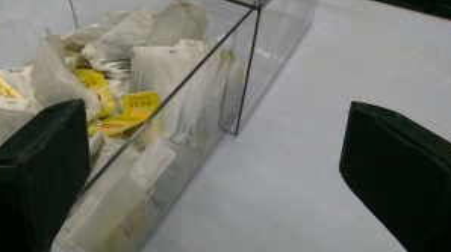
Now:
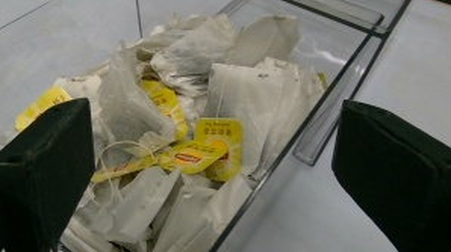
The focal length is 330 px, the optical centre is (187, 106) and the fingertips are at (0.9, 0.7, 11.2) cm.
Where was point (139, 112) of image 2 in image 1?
[67, 89]
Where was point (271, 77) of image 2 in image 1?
[179, 52]
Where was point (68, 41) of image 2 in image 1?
[8, 40]
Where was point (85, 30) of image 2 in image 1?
[23, 30]
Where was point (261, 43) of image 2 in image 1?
[174, 26]
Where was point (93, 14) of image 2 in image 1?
[30, 15]
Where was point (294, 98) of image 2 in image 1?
[202, 70]
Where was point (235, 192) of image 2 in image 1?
[154, 151]
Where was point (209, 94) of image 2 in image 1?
[132, 73]
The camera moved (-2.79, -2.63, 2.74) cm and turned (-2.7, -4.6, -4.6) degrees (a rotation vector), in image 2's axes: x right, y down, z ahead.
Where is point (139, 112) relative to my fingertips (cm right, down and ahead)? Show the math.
Same point in image 1: (67, 89)
Lens distortion: small
Corrected for the turn = (67, 89) rotated by (2.7, 4.6, 4.6) degrees = (98, 66)
Parallax in y = 66 - 112 = -46 px
Pixels from centre = 66 - 106 = -40 px
Depth = (focal length * move down - pixels from centre * move ahead) / parallax = (330 * (-2.63) - (-40) * 2.74) / (-46) = (-867.9 - (-109.6)) / (-46) = -758.3 / (-46) = 16.5 cm
Right of the camera = (x - centre x) * depth / focal length = (139 - 187) * 16.5 / 330 = -2.4 cm
Down from the camera = (y - centre y) * depth / focal length = (112 - 106) * 16.5 / 330 = 0.3 cm
From the fingertips = (right, down, depth) - fingertips = (-2.4, 0.3, 16.5) - (0.9, 0.7, 11.2) = (-3.3, -0.4, 5.3) cm
Between the fingers? no
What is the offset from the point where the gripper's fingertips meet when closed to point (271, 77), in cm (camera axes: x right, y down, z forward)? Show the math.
Same point in image 1: (179, 52)
Lens distortion: small
Corrected for the turn = (179, 52) rotated by (2.7, 4.6, 4.6) degrees = (211, 36)
Parallax in x = 211 - 271 = -60 px
Pixels from centre = 211 - 187 = 24 px
Depth = (focal length * move right - pixels from centre * move ahead) / parallax = (330 * (-2.79) - 24 * 2.74) / (-60) = (-920.7 - 65.76) / (-60) = -986.46 / (-60) = 16.4 cm
Right of the camera = (x - centre x) * depth / focal length = (271 - 187) * 16.4 / 330 = 4.2 cm
Down from the camera = (y - centre y) * depth / focal length = (77 - 106) * 16.4 / 330 = -1.4 cm
From the fingertips = (right, down, depth) - fingertips = (4.2, -1.4, 16.4) - (0.9, 0.7, 11.2) = (3.3, -2.1, 5.2) cm
Between the fingers? no
